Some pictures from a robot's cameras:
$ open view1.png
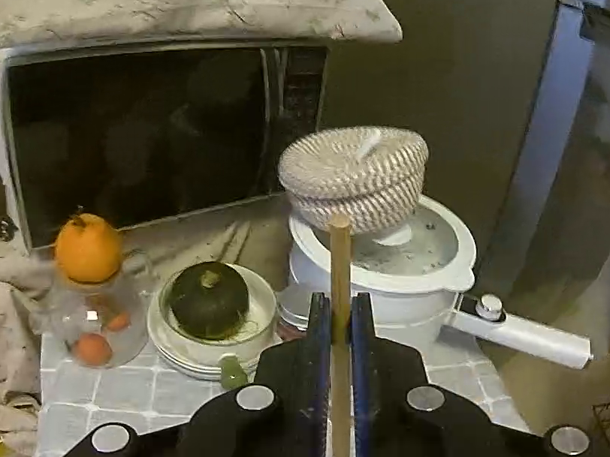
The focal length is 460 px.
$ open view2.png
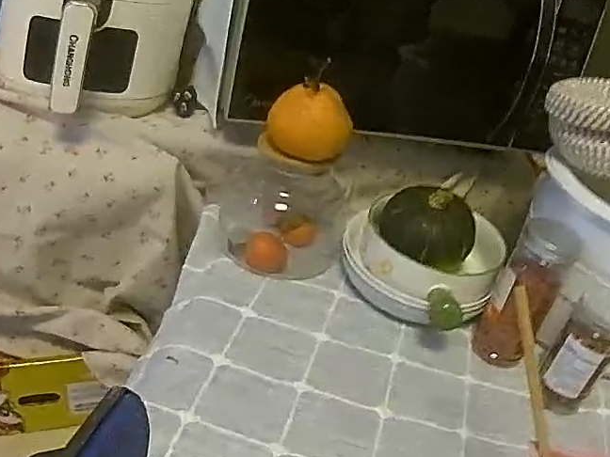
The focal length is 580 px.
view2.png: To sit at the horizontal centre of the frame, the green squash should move left.
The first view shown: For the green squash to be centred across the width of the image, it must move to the right.
